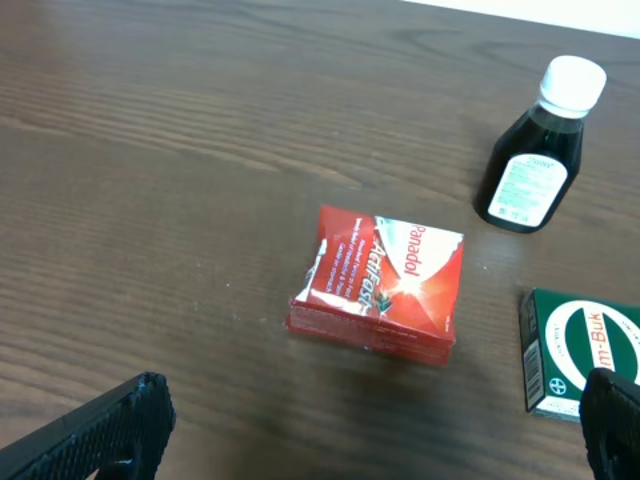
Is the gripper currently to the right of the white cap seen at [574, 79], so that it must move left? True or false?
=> False.
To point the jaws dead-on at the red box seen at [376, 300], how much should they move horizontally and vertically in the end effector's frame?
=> Right by 0.6 cm, then down by 5.0 cm.
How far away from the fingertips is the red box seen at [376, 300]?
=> 12.1 cm.
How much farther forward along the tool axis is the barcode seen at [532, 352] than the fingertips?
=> 10.5 cm.
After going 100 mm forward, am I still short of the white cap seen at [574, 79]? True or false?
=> True.
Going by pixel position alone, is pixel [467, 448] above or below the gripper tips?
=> Below.
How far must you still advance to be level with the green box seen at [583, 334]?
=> 10.7 cm.
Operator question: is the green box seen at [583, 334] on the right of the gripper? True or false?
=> True.
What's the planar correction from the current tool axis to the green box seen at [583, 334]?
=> Right by 11.2 cm, then down by 6.8 cm.
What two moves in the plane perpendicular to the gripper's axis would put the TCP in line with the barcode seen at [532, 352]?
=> Right by 8.7 cm, then down by 7.8 cm.
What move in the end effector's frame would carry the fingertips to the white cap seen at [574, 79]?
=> Right by 11.0 cm, then up by 4.9 cm, then forward by 17.0 cm.
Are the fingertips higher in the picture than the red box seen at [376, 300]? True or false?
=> False.
